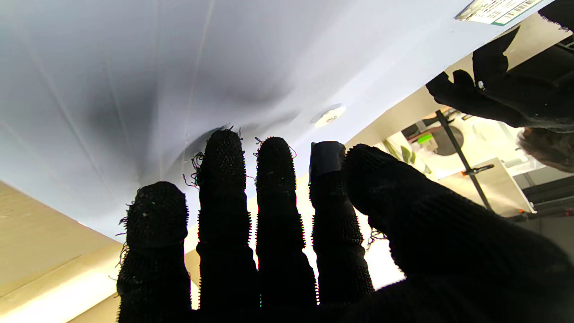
- measured depth of the spot at (342, 64): 11.5 centimetres
- depth at the spot at (532, 274): 4.1 centimetres
- the spot at (497, 69) or the spot at (219, 55) farther away: the spot at (497, 69)
- camera-to-spot at (64, 279) distance: 36.7 centimetres
